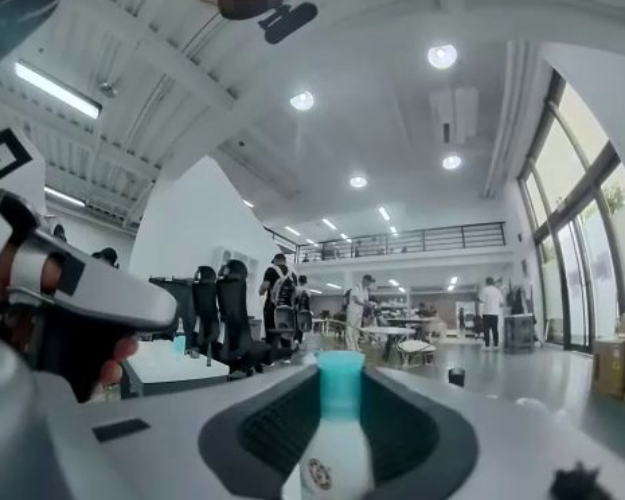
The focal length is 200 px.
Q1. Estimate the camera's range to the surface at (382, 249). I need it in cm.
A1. 657.0

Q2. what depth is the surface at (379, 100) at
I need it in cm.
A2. 405.4

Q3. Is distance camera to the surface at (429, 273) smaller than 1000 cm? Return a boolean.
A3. true

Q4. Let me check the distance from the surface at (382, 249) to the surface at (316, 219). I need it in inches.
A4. 127.6

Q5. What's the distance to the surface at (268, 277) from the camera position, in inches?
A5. 113.5

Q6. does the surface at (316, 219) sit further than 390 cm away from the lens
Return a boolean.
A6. true

